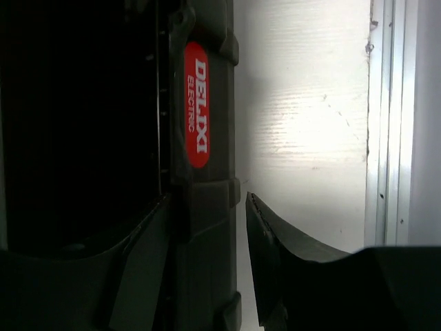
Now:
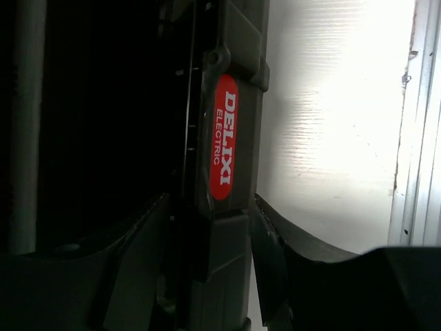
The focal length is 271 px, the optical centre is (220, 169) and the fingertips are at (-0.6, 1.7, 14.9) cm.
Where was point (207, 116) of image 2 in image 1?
[176, 77]
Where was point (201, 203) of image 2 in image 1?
[178, 164]
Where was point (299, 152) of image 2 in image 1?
[275, 127]
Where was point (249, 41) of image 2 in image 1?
[213, 5]
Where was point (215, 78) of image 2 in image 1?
[182, 38]
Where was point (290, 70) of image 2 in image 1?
[259, 48]
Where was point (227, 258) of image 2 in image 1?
[212, 223]
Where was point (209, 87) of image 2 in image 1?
[176, 49]
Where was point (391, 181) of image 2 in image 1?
[364, 147]
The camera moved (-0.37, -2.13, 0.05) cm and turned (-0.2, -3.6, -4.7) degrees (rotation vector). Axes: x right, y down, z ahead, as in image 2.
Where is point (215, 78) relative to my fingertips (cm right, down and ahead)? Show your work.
Same point in image 1: (182, 38)
Lens distortion: small
Corrected for the turn = (182, 38) rotated by (0.2, 3.6, 4.7) degrees = (210, 36)
Disparity in y = 36 - 78 = -42 px
Pixels from centre = 36 - 169 = -133 px
Depth = (focal length * move down - pixels from centre * move ahead) / disparity = (271 * (-2.13) - (-133) * 0.05) / (-42) = (-577.23 - (-6.65)) / (-42) = -570.58 / (-42) = 13.6 cm
Right of the camera = (x - centre x) * depth / focal length = (215 - 220) * 13.6 / 271 = -0.3 cm
Down from the camera = (y - centre y) * depth / focal length = (78 - 169) * 13.6 / 271 = -4.6 cm
From the fingertips = (right, down, depth) - fingertips = (-0.3, -4.6, 13.6) - (-0.6, 1.7, 14.9) = (0.3, -6.3, -1.3) cm
Between the fingers? no
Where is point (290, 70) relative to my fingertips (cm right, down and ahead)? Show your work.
Same point in image 1: (259, 48)
Lens distortion: small
Corrected for the turn = (259, 48) rotated by (0.2, 3.6, 4.7) degrees = (287, 50)
Disparity in y = 50 - 70 = -20 px
Pixels from centre = 50 - 169 = -119 px
Depth = (focal length * move down - pixels from centre * move ahead) / disparity = (271 * (-2.13) - (-119) * 0.05) / (-20) = (-577.23 - (-5.95)) / (-20) = -571.28 / (-20) = 28.6 cm
Right of the camera = (x - centre x) * depth / focal length = (290 - 220) * 28.6 / 271 = 7.4 cm
Down from the camera = (y - centre y) * depth / focal length = (70 - 169) * 28.6 / 271 = -10.4 cm
From the fingertips = (right, down, depth) - fingertips = (7.4, -10.4, 28.6) - (-0.6, 1.7, 14.9) = (8.0, -12.1, 13.7) cm
Between the fingers? no
